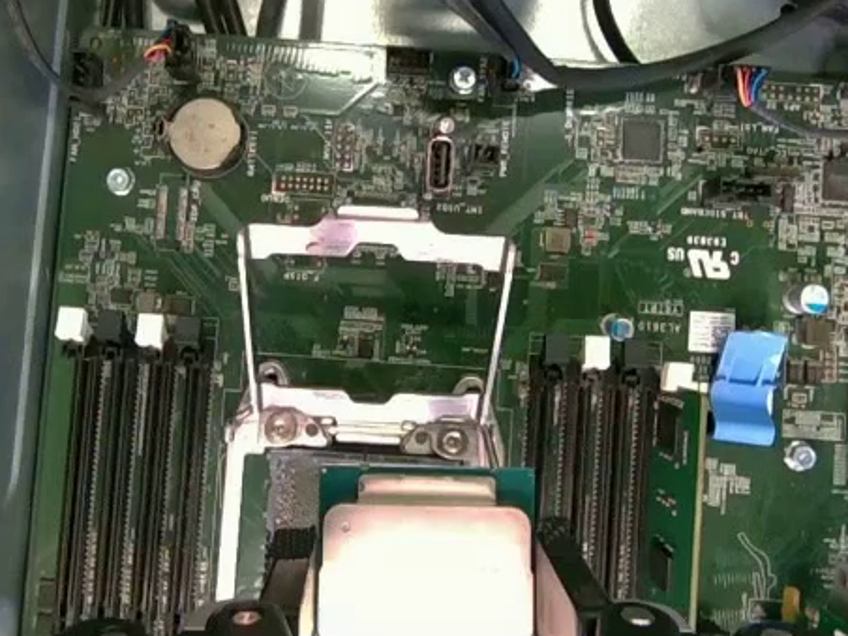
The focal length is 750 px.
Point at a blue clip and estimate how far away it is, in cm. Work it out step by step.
Location: (745, 385)
Opposite edges: (739, 444), (752, 330)
Size in the image = √((752 - 739)² + (444 - 330)²) = 115 px
Physical size ≈ 3.1 cm
Depth = focal length × physical size / size in the image = 750 × 3.1 / 115 = 20.2 cm
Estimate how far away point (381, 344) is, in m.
0.207
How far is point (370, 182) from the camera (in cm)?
21.0
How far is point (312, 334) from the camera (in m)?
0.207
